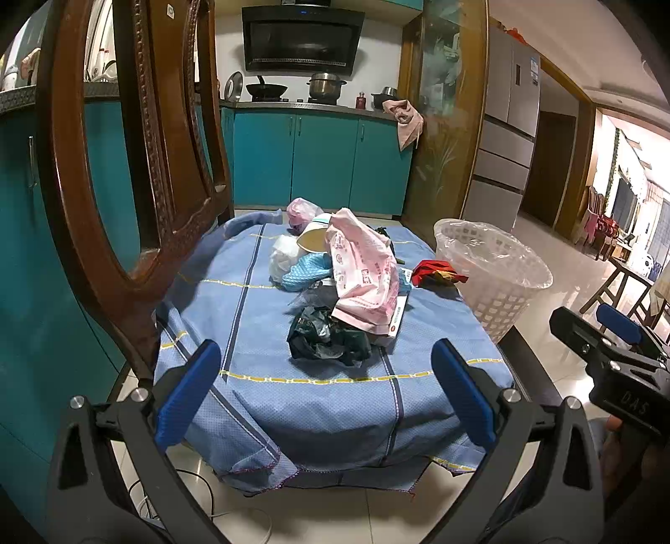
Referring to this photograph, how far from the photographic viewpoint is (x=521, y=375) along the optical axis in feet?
2.294

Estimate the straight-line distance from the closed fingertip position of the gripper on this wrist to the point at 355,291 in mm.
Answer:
115

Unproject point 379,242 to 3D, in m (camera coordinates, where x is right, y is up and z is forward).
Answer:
(0.057, 0.028, 0.266)

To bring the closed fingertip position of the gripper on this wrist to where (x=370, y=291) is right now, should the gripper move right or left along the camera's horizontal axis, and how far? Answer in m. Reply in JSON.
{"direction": "right", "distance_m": 0.044}

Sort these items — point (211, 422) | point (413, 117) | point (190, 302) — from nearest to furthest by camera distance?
1. point (211, 422)
2. point (190, 302)
3. point (413, 117)

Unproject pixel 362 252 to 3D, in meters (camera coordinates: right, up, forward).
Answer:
(0.040, 0.018, 0.274)

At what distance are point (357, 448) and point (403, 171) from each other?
1.843 m

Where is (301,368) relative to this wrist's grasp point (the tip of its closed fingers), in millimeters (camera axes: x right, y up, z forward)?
(-23, -65, 113)

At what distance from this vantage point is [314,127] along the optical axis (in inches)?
60.59

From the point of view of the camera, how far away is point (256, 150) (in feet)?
5.230

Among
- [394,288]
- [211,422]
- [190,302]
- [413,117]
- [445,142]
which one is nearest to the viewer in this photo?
[211,422]

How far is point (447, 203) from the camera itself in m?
1.264

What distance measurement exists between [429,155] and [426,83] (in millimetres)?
598

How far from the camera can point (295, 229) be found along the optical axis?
51.6 centimetres

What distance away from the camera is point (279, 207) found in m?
1.835

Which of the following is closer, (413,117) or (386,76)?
(413,117)

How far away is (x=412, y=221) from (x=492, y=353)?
5.240 ft

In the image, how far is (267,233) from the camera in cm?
50.7

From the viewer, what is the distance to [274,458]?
0.183 meters

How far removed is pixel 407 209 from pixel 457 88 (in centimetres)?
98.0

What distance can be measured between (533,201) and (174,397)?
15.330ft

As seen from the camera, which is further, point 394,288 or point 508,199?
point 508,199

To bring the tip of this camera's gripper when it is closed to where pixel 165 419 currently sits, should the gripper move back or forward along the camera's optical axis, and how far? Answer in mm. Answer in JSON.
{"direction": "back", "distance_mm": 74}

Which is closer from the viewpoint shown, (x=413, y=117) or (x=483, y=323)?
(x=483, y=323)

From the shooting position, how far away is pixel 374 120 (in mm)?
1526

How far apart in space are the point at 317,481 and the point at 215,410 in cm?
22.3

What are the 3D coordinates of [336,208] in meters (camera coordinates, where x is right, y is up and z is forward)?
(0.091, 0.452, 1.866)
